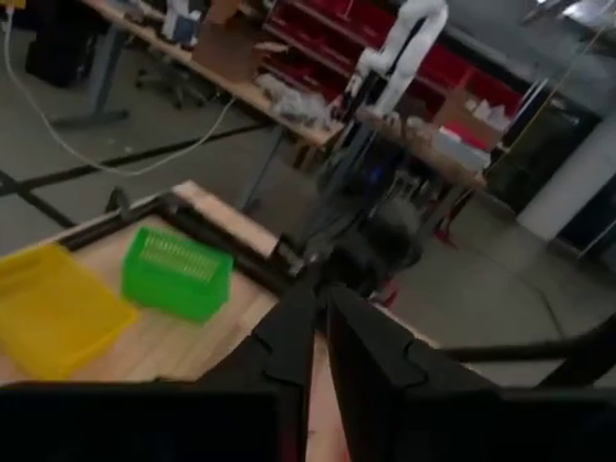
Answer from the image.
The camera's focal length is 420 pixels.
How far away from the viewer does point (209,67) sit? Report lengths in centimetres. 220.3cm
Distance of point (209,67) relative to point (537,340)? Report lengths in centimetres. 332.1cm
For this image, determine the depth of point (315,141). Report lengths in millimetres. 2162mm
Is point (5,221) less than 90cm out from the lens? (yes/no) No
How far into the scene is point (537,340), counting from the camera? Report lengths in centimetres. 355.3cm
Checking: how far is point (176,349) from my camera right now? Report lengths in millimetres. 537mm
